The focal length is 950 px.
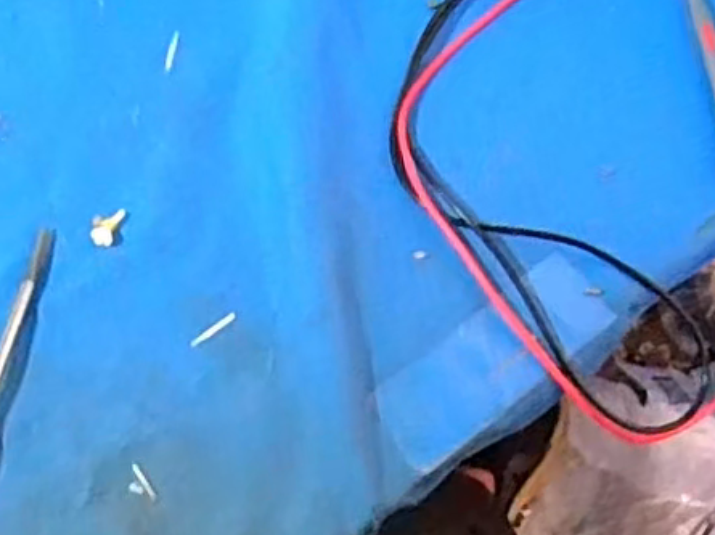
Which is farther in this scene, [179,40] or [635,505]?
[635,505]

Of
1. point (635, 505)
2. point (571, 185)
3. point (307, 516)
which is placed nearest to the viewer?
point (307, 516)

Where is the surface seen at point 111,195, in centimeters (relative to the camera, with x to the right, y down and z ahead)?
(-11.5, -3.4, 45.1)

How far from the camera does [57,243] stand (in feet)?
1.44

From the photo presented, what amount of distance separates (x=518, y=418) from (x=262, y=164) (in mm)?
167

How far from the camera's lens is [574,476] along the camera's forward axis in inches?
37.25

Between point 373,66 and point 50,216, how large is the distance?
17.2 cm

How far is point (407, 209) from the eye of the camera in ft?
1.45

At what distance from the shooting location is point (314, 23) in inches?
19.22

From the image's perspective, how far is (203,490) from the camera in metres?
0.40

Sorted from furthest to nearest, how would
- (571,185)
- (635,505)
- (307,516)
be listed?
(635,505), (571,185), (307,516)

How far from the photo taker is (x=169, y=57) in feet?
1.58

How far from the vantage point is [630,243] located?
443mm

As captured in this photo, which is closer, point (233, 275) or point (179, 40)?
point (233, 275)

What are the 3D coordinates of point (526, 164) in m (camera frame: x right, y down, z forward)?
(0.084, -0.051, 0.463)

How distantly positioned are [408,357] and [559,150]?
134 mm

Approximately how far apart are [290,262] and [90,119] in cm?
12.7

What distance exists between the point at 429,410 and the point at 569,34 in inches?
8.59

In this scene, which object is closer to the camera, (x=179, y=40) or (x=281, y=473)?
(x=281, y=473)

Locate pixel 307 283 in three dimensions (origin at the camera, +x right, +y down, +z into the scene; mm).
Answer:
(-22, 7, 428)

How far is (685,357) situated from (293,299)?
2.487 feet

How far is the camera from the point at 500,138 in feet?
1.54

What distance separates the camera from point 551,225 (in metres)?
0.45
